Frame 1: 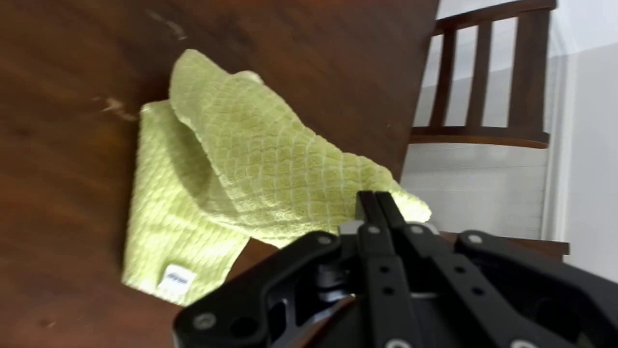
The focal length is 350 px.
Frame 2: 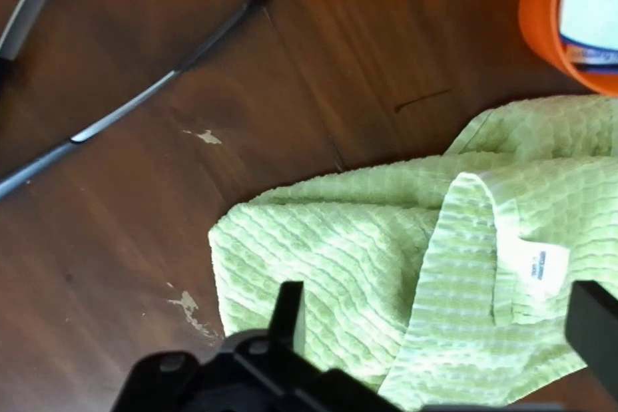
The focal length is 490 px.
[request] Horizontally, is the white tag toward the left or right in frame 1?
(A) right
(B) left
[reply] B
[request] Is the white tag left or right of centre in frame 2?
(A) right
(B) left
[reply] A
